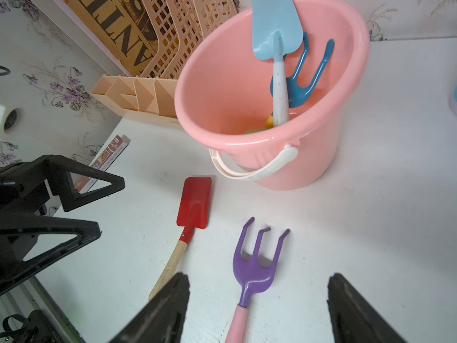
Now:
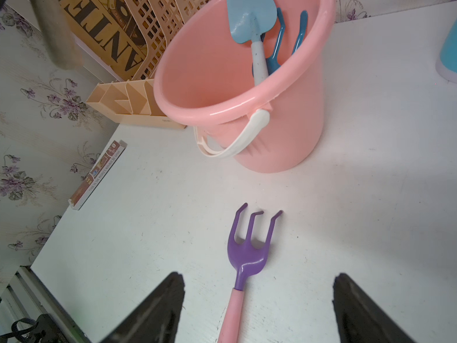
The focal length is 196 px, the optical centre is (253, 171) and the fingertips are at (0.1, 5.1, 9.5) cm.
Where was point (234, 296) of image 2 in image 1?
[238, 312]
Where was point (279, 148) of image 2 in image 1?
[293, 170]
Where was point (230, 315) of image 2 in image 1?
[234, 331]
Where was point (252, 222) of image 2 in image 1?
[259, 239]
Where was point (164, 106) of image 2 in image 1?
[185, 123]
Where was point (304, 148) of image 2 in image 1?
[316, 171]
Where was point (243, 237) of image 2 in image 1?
[249, 252]
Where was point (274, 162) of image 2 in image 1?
[285, 181]
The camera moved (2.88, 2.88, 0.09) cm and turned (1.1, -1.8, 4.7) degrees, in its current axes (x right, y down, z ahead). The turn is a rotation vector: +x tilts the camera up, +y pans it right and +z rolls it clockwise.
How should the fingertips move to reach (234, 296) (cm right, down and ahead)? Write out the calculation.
Same point in image 1: (238, 312)
Lens distortion: small
Corrected for the turn = (238, 312) rotated by (-1.1, 1.8, -4.7) degrees = (256, 318)
Shift in x = 256 - 234 = 22 px
Pixels from centre = 256 - 253 = 3 px
Depth = (focal length * move right - pixels from centre * move ahead) / shift = (196 * 2.88 - 3 * 0.09) / 22 = (564.48 - 0.27) / 22 = 564.21 / 22 = 25.6 cm
Right of the camera: about -2.5 cm
Down from the camera: about 15.2 cm
From the fingertips = (right, down, depth) - fingertips = (-2.5, 15.2, 25.6) - (0.1, 5.1, 9.5) = (-2.6, 10.1, 16.1) cm
If I closed now, would that point be between the fingertips? no
